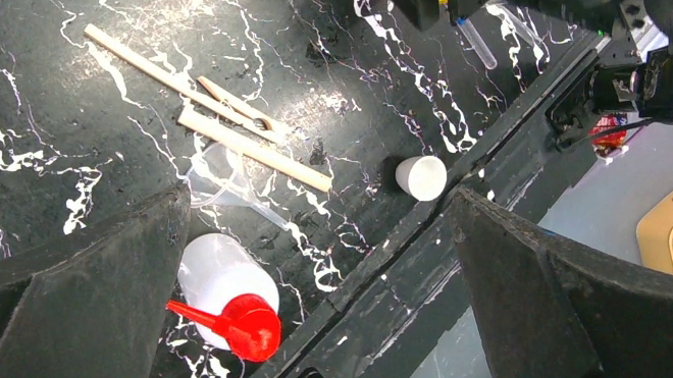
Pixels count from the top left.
Determine the physical width of the white cup @ x=421, y=172. [centimetres] Roughly is fine.
Answer: 5
What's the depth to the white cup @ x=421, y=172, in centimetres? Roughly is fine.
Answer: 44
